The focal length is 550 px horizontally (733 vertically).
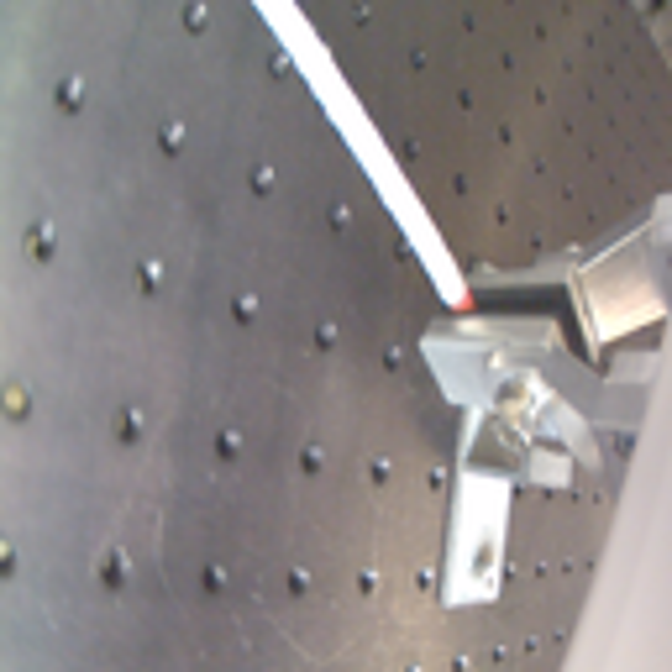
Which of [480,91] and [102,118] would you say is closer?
[102,118]

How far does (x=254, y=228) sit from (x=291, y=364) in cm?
2.7

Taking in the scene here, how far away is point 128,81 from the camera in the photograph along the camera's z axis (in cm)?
11.4

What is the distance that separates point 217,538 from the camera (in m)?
0.126

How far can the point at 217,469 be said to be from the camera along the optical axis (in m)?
0.126

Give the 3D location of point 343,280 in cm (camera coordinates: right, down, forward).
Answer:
(0.3, -1.1, 15.0)

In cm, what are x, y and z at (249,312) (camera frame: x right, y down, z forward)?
(-2.0, -0.4, 13.3)

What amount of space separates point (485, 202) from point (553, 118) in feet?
0.219

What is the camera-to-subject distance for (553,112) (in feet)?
0.740

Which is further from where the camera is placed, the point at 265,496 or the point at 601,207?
the point at 601,207

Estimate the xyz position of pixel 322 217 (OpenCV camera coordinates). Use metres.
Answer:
(-0.002, -0.024, 0.146)

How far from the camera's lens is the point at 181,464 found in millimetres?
120

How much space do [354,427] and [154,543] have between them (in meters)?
0.060

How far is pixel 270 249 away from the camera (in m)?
0.136

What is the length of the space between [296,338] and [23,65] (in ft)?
0.268

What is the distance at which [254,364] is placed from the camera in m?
0.133

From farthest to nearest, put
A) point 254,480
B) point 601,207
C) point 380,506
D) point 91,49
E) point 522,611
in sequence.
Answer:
1. point 601,207
2. point 522,611
3. point 380,506
4. point 254,480
5. point 91,49

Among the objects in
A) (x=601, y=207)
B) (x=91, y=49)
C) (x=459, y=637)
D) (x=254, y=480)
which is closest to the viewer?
(x=91, y=49)

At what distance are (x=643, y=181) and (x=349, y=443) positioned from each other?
0.250 m

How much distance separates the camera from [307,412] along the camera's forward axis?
142 mm

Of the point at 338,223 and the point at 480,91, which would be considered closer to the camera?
the point at 338,223

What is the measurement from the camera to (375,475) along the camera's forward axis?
15.8 centimetres

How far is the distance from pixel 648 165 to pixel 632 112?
0.030 meters
